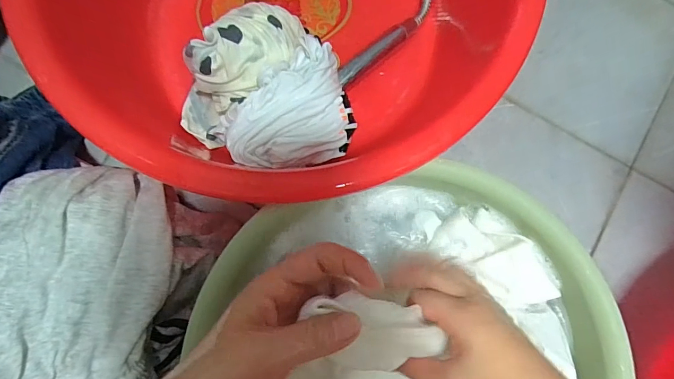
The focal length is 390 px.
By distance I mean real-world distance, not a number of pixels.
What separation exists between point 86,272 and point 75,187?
8.3 centimetres

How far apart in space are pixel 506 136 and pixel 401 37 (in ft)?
0.621

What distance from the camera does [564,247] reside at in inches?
14.14

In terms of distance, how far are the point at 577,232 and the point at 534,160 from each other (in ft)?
0.351

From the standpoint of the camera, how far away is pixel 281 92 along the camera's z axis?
395 mm

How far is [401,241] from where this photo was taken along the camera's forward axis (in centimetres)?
38.9

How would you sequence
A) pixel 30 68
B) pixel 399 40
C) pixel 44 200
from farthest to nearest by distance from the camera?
pixel 399 40
pixel 44 200
pixel 30 68

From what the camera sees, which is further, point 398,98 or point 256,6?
point 398,98

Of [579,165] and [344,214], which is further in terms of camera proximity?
[579,165]

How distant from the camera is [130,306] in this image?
34.0cm

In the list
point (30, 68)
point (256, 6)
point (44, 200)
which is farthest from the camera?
point (256, 6)

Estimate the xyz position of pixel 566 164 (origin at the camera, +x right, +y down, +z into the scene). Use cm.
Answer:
(30.3, -3.3, 51.0)

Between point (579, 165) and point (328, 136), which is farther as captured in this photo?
point (579, 165)

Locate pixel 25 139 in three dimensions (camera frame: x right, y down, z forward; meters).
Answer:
(-0.319, -0.051, 0.396)

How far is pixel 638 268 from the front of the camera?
0.499m

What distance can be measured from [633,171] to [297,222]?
454 millimetres

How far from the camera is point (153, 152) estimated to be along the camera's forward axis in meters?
0.326

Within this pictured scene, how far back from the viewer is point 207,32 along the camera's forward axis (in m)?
0.392

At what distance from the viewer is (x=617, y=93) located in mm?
523

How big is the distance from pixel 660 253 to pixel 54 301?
69.3cm

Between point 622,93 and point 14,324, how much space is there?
2.405 ft

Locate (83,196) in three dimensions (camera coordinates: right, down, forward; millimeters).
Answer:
(-235, 6, 358)

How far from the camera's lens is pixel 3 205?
354 millimetres
